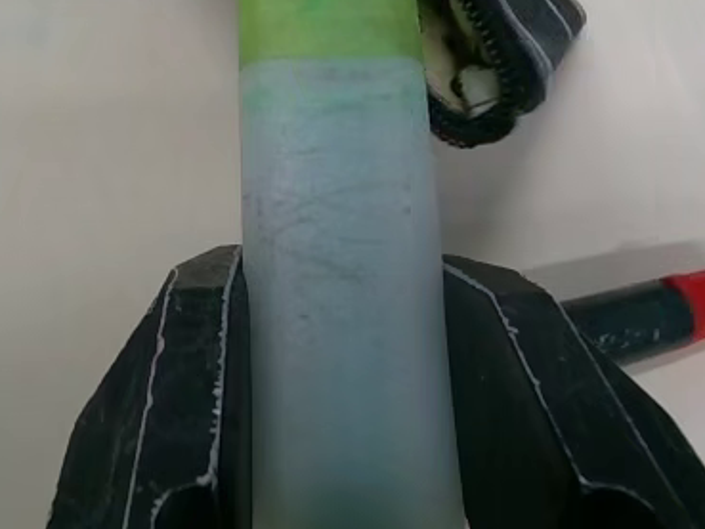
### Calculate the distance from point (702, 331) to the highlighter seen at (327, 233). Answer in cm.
Just about 14.9 cm.

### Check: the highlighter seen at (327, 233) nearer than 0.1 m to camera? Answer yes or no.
yes

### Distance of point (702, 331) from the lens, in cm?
Somewhere near 20.0 cm.

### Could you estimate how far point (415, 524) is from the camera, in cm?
Somewhere near 7.9 cm.

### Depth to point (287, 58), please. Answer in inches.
I'd estimate 3.5 in.

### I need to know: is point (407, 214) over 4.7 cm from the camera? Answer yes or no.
yes

